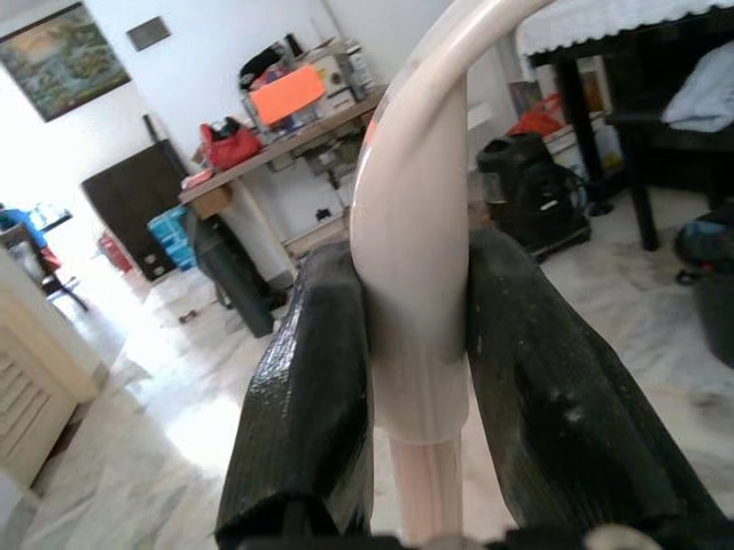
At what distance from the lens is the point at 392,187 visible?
0.071 metres

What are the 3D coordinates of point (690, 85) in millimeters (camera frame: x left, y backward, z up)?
(-680, -970, 380)

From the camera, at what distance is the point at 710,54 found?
0.963 meters

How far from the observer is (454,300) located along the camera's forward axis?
0.269ft

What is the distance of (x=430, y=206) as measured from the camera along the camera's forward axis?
0.237 ft

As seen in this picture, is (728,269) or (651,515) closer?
(651,515)

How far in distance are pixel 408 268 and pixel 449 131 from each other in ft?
0.074

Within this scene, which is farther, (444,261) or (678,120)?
(678,120)

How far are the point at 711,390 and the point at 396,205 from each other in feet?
3.584

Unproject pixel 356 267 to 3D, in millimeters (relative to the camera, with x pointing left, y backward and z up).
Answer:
(2, -81, 0)

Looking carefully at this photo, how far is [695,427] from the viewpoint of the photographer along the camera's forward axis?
855 mm

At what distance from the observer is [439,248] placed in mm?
76

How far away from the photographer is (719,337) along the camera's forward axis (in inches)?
35.55

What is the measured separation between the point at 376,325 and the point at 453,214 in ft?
0.081

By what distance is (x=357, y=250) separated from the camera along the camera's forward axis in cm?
7.9

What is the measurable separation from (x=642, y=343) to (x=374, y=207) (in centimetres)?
117.7

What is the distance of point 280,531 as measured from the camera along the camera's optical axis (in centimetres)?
7.9

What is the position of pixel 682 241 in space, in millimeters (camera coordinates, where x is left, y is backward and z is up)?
(-645, -940, 52)

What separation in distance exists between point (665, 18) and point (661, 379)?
31.97 inches

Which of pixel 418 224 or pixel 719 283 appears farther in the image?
pixel 719 283
